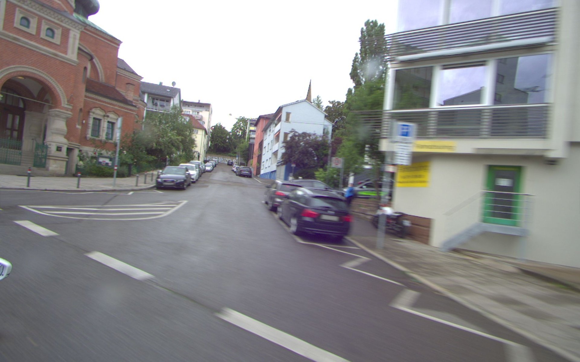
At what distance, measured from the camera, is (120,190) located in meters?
15.6

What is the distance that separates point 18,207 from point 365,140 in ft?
45.6

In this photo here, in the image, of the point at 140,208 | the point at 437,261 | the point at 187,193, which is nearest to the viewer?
the point at 437,261

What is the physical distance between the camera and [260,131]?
2617 inches

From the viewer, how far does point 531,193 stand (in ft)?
29.4

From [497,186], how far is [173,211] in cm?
1187

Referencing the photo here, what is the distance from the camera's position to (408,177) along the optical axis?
1162 cm

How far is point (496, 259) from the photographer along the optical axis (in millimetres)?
8200

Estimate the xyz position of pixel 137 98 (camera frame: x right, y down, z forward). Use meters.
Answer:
(-17.07, -9.72, 33.10)

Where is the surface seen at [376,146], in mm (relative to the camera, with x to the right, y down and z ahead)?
(4611, -2215, 16197)

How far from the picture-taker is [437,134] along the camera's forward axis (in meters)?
10.0

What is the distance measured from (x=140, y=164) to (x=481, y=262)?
2601cm

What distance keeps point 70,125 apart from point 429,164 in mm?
24937

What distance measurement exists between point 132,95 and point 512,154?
99.8 ft

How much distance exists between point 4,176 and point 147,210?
12.4m

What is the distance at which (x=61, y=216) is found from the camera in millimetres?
7421

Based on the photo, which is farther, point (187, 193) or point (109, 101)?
point (109, 101)

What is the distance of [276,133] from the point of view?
145 feet

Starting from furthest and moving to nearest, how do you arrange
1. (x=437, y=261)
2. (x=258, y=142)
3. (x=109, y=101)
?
1. (x=258, y=142)
2. (x=109, y=101)
3. (x=437, y=261)

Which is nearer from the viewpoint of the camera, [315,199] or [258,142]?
[315,199]

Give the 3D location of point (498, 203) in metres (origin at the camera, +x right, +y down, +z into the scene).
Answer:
(6.66, 0.44, 9.59)

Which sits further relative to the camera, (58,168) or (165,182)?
(58,168)

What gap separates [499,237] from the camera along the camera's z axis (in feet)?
30.5
